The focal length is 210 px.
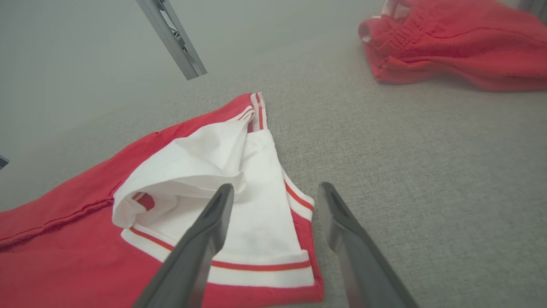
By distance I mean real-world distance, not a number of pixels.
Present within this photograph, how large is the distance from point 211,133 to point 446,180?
0.182m

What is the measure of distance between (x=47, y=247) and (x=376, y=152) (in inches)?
12.62

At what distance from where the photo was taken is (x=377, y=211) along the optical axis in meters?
0.140

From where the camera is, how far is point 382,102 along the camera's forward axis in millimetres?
197

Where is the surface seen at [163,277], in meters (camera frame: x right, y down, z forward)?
(-0.032, 0.031, 0.060)

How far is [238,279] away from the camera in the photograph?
0.132 meters

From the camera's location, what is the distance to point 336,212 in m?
0.087

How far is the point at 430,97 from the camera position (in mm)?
186

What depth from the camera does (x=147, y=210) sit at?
0.167m

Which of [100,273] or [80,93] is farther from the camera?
[80,93]

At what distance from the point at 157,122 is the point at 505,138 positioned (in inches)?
14.74

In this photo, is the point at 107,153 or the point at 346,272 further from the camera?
the point at 107,153

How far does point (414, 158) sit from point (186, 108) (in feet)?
0.947

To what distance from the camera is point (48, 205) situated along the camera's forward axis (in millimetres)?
218

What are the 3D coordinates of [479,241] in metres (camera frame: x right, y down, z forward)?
(0.119, 0.041, 0.116)

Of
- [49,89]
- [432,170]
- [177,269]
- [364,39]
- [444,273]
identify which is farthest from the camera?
[49,89]

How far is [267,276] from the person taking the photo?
0.126 metres

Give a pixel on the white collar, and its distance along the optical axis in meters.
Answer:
(264, 223), 0.144 meters
